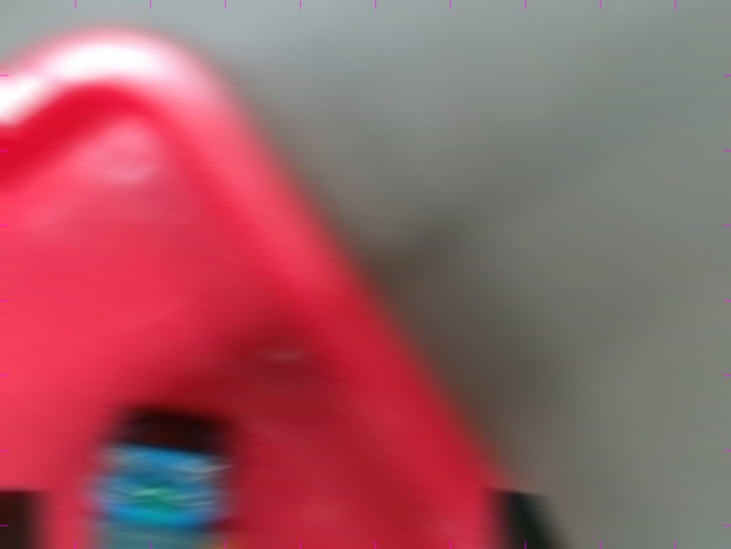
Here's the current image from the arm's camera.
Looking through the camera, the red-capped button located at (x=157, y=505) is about 23.1 centimetres away.
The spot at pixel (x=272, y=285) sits 25.4 centimetres from the camera.
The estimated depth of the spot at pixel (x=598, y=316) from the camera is 27.1 centimetres.
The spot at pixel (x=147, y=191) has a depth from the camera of 24.2 centimetres.
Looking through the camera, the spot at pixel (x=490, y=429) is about 27.5 centimetres away.
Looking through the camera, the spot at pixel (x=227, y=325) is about 25.5 centimetres away.
